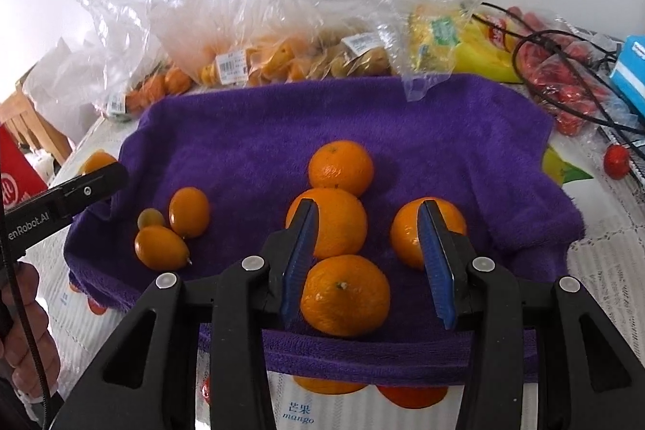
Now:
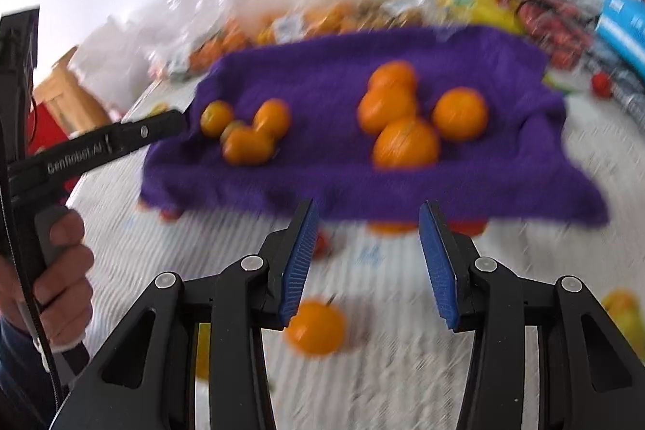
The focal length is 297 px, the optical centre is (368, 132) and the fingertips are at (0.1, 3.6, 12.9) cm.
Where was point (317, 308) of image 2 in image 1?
out of view
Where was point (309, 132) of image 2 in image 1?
[235, 227]
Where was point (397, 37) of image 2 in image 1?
[356, 90]
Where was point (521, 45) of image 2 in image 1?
[518, 103]
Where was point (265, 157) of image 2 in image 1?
[181, 261]
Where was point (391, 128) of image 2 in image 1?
[330, 259]
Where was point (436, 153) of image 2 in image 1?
[387, 308]
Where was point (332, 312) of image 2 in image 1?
out of view
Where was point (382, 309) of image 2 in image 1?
out of view
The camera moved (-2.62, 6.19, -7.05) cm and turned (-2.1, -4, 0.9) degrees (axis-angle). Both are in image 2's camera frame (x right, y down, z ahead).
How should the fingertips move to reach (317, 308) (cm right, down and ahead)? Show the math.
Match in image 1: out of view, so can't triangulate
Depth by eye: about 13.0 cm
Right of the camera: about -2.6 cm
Down from the camera: about 8.9 cm
From the fingertips = (right, down, depth) - fingertips = (-2.6, 8.9, 13.0) - (0.1, 3.6, 12.9) = (-2.7, 5.3, 0.1) cm
Would closing now pinch that exact spot? no
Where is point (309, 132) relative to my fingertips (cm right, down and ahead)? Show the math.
Match in image 1: (235, 227)
Lens distortion: too large to triangulate
Depth by eye: about 26.4 cm
Right of the camera = (x - centre x) * depth / focal length = (309 - 368) * 26.4 / 297 = -5.2 cm
Down from the camera = (y - centre y) * depth / focal length = (132 - 132) * 26.4 / 297 = 0.0 cm
From the fingertips = (right, down, depth) - fingertips = (-5.2, 0.0, 26.4) - (0.1, 3.6, 12.9) = (-5.3, -3.6, 13.5) cm
Would closing now pinch that exact spot? no
